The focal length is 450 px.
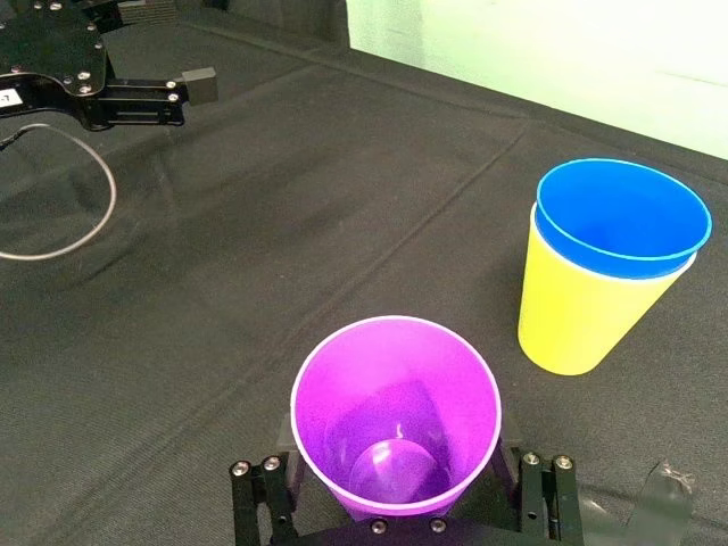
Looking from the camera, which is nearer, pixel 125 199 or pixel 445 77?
pixel 125 199

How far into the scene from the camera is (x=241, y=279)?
289 mm

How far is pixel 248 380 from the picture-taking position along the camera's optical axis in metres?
0.24

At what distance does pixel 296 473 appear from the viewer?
5.93 inches

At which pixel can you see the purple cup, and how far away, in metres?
(397, 415), 0.187 metres

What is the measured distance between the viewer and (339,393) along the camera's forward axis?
171mm

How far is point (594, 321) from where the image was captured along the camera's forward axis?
18.8cm

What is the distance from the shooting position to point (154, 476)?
206mm

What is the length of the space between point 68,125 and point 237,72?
0.604 feet

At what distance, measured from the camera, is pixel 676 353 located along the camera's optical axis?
0.24 metres

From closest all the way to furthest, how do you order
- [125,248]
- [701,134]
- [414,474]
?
[414,474] → [125,248] → [701,134]

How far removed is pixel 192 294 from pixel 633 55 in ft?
2.03

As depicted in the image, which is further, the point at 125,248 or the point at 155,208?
the point at 155,208

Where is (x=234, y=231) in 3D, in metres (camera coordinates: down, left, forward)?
(-0.035, 0.096, 0.321)

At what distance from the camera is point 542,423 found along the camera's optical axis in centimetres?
21.4

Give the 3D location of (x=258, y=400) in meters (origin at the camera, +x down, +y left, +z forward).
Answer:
(0.062, 0.056, 0.230)

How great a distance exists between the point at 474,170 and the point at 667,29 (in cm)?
39.3

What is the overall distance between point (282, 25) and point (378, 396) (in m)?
0.79
